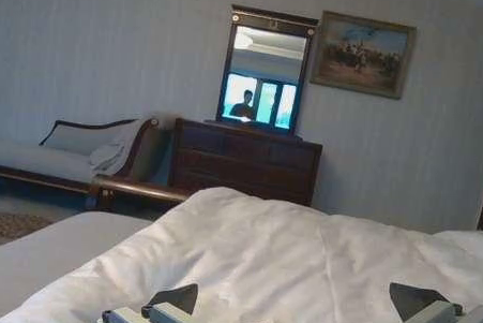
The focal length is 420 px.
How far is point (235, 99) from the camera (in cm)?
370.2
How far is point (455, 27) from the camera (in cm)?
357.6
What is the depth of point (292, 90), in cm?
367.9
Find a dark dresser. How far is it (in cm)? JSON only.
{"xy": [268, 165], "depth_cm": 332.5}
